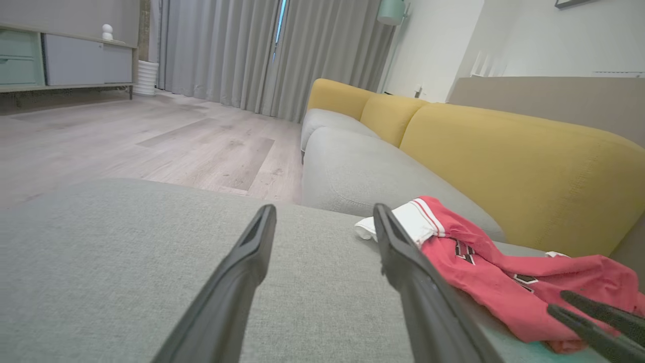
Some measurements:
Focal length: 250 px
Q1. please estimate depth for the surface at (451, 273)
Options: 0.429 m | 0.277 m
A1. 0.277 m

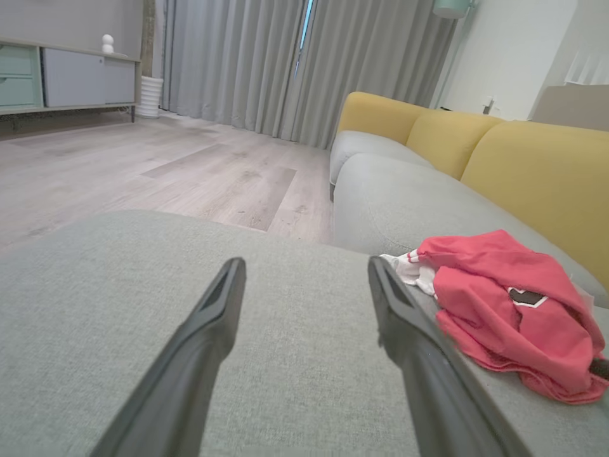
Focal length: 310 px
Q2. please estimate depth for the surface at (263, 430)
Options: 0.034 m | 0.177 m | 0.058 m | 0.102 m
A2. 0.177 m

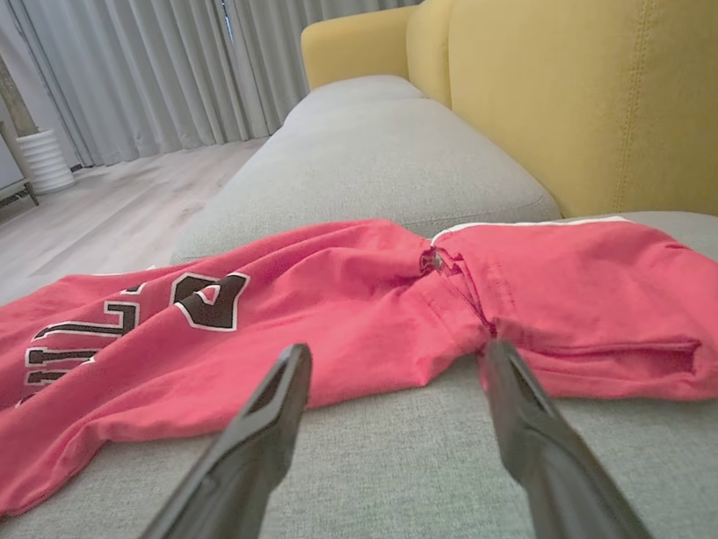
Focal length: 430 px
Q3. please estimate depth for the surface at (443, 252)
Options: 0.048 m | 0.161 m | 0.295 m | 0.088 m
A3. 0.295 m

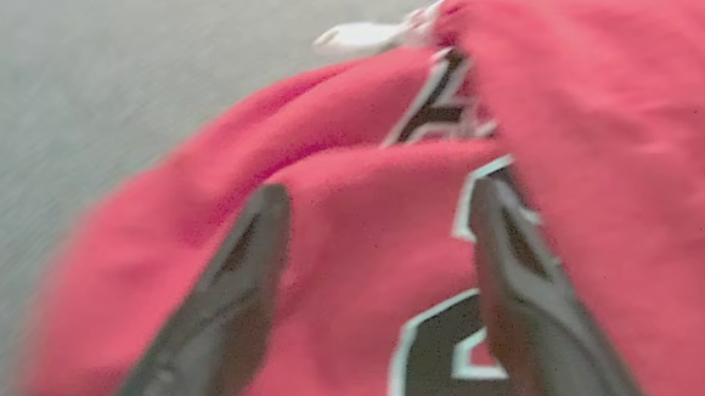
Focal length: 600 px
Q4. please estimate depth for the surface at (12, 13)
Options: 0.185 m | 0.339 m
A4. 0.339 m

